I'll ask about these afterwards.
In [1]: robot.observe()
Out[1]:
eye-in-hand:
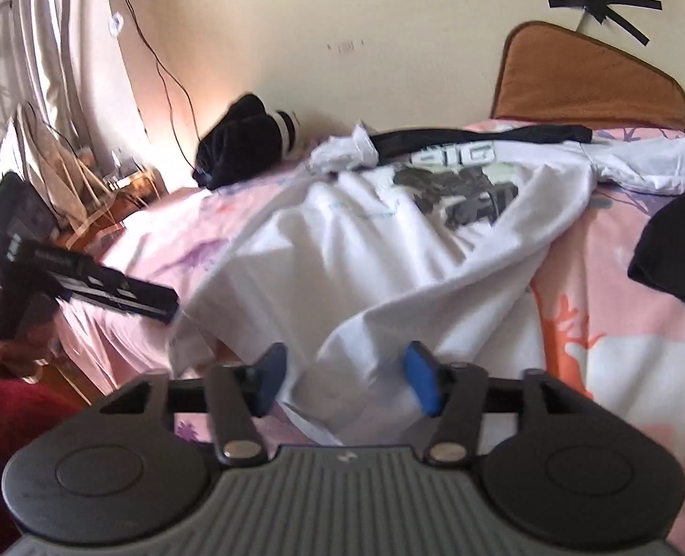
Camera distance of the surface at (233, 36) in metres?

about 0.661 m

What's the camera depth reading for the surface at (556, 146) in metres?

about 0.345 m

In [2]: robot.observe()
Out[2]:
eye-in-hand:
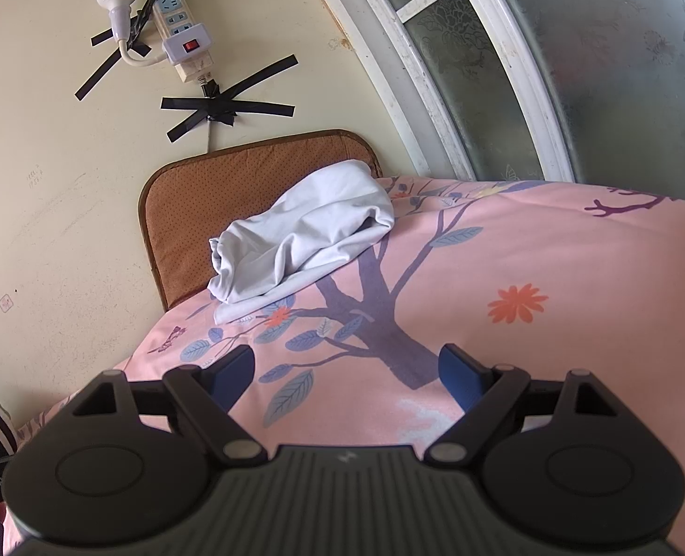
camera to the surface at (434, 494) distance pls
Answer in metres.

about 0.048 m

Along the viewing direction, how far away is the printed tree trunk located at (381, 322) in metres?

about 0.228 m

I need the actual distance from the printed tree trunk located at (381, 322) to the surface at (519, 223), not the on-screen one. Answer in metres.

about 0.129 m

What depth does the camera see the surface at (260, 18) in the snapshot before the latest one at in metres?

about 0.609 m

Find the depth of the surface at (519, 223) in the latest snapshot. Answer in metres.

about 0.240 m

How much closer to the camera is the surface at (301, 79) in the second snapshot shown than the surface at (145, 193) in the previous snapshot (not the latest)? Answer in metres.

0.371 m

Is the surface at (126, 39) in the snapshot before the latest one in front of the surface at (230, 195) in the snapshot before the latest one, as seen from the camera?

no

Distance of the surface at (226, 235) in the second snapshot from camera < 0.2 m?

no

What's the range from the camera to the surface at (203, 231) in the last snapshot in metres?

about 0.489 m

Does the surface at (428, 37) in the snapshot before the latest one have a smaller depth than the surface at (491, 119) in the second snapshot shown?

no

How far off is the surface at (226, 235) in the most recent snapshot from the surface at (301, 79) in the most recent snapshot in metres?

about 0.301 m

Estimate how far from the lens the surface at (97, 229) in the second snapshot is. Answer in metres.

about 0.444 m

